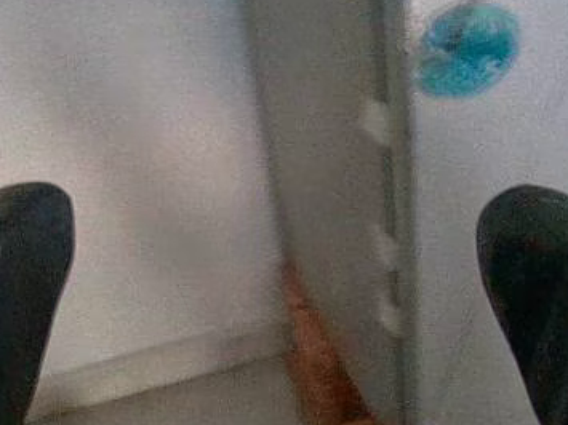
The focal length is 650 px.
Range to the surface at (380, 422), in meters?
Its depth is about 0.770 m.

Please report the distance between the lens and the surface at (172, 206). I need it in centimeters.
I'd say 96.6 cm.

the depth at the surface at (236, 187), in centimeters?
Depth: 98.1 cm.

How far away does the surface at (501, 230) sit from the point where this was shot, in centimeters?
Estimated at 9.7 cm.

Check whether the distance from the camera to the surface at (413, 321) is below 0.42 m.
No

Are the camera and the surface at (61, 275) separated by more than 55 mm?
Yes

